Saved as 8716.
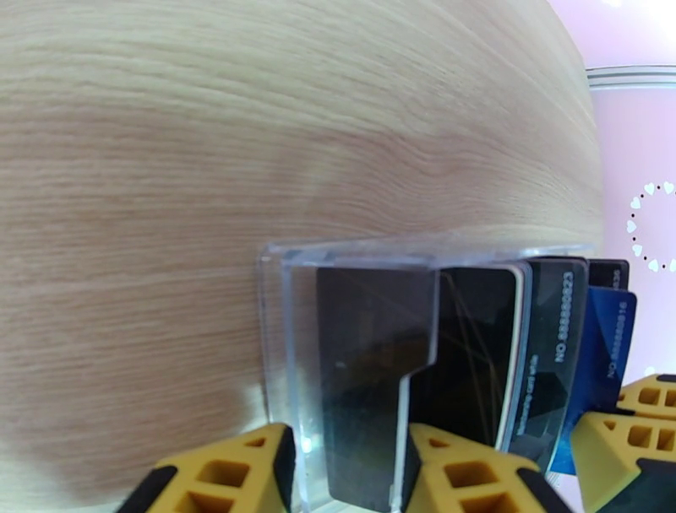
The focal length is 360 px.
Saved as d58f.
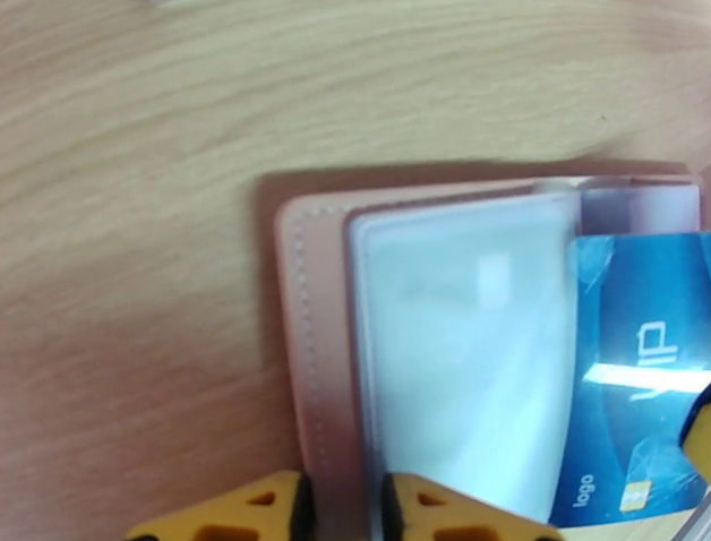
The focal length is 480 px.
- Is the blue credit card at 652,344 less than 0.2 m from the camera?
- Yes
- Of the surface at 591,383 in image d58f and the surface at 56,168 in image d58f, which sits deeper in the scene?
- The surface at 591,383 in image d58f
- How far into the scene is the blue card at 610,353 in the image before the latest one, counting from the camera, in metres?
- 0.098 m
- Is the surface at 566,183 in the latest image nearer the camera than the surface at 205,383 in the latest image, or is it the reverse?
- The surface at 205,383 in the latest image
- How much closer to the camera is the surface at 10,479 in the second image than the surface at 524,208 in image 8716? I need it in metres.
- 0.139 m
